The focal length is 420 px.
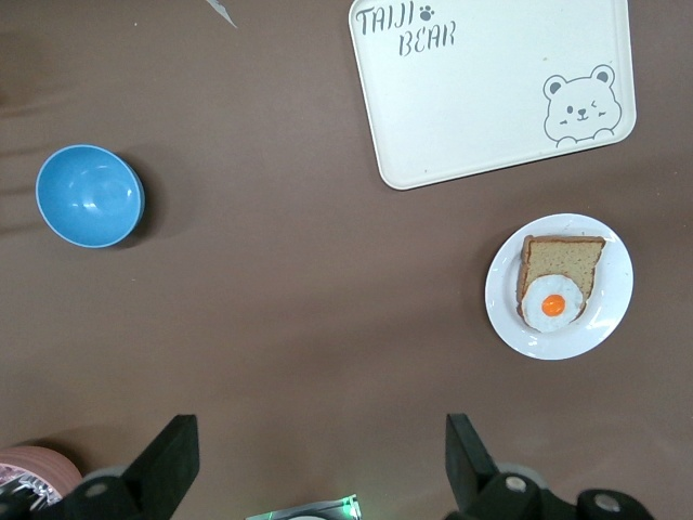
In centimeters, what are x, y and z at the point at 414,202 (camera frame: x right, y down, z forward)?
(9.4, -9.2, 61.4)

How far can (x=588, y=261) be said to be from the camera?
1.955 ft

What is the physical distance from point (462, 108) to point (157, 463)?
1.928 ft

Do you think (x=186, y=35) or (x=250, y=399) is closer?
(x=186, y=35)

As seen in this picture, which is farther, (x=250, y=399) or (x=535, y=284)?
(x=250, y=399)

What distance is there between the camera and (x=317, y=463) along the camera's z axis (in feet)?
2.263

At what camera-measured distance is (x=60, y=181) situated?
1.846 ft

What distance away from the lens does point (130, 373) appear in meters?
0.651

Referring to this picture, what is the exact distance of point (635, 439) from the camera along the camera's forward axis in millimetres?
698

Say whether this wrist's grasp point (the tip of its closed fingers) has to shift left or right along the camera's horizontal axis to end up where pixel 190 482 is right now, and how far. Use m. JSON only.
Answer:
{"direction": "left", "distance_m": 0.043}

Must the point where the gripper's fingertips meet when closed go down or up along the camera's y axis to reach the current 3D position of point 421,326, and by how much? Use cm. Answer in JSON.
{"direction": "down", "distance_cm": 3.3}

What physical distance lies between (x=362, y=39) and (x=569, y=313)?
0.496 metres

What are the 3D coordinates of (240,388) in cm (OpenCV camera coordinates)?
(-17.2, 19.5, 66.1)

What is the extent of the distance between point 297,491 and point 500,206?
566 mm

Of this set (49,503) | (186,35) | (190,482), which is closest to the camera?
(190,482)

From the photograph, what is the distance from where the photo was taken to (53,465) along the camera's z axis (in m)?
0.620

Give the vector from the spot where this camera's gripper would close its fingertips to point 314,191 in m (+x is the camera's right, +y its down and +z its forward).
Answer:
(-0.041, -0.169, 0.443)

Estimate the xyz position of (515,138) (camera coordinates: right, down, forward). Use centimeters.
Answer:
(23.8, -18.2, 59.9)

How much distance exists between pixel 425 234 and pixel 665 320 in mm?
412

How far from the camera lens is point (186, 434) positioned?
140 mm

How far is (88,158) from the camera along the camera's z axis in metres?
0.560

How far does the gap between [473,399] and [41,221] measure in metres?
0.709

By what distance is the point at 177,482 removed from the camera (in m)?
0.132

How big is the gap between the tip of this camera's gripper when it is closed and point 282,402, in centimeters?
53.6

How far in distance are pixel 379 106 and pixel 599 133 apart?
32.0cm

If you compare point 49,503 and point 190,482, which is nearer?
point 190,482

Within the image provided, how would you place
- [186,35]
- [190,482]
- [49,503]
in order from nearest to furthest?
1. [190,482]
2. [186,35]
3. [49,503]
